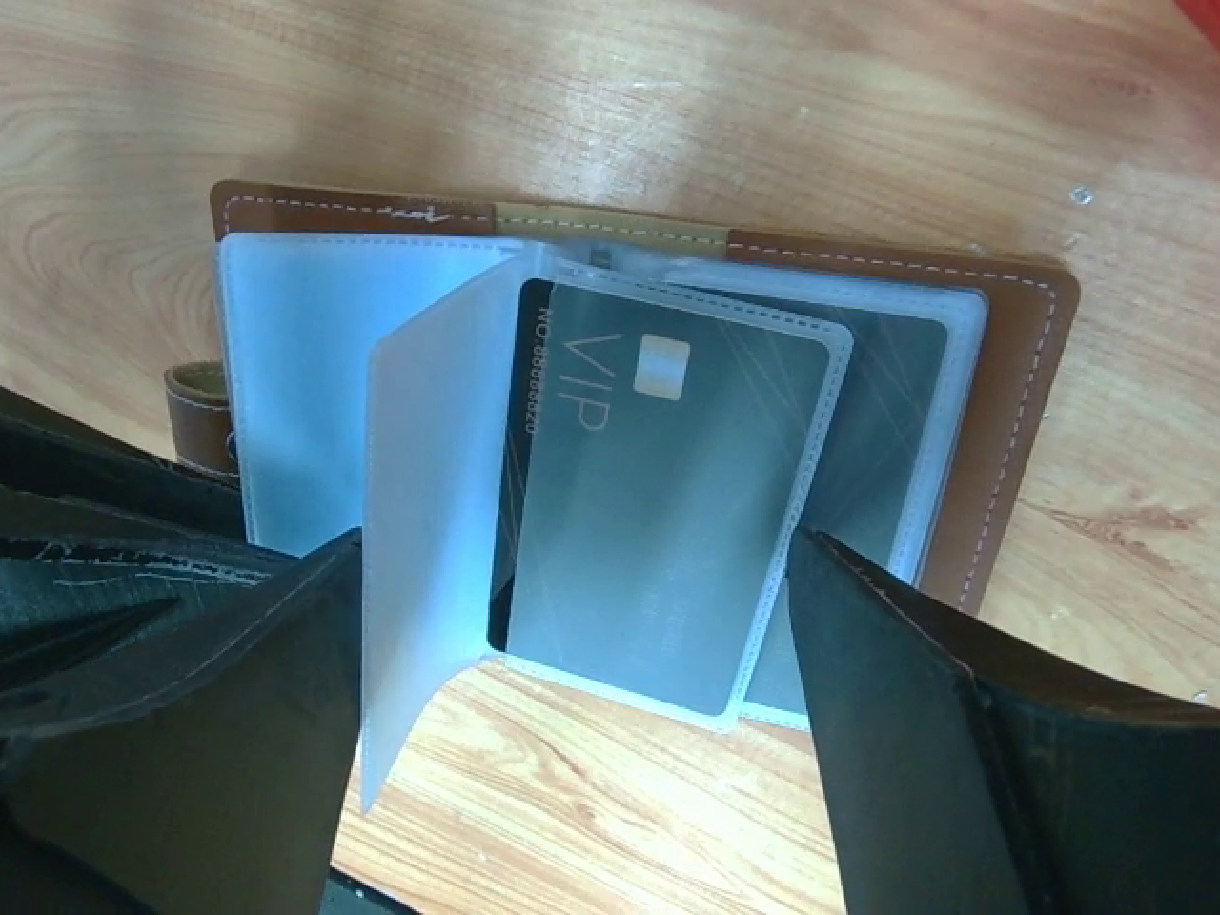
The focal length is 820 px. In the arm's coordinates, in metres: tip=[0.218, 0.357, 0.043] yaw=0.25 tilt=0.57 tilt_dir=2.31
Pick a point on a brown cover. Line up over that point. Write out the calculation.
Brown cover: pixel (1034, 294)
Where the gripper would land: (566, 531)
Error right in the picture ≈ 0.076 m
Error up in the picture ≈ 0.044 m
Picture right, in the arm's axes = (cos(yaw), sin(yaw)) = (cos(0.25), sin(0.25)) = (0.969, 0.247)
Picture up, in the arm's axes = (-sin(yaw), cos(yaw)) = (-0.247, 0.969)
Move = error right * picture right + error up * picture up = 0.076 * (0.969, 0.247) + 0.044 * (-0.247, 0.969) = (0.063, 0.061) m
Target = tip + move = (0.218, 0.357) + (0.063, 0.061) = (0.281, 0.418) m
Length of the move = sqrt(0.063^2 + 0.061^2) = 0.088 m
Lined up to begin with (within 0.02 m)? 0.088 >= 0.02, so no
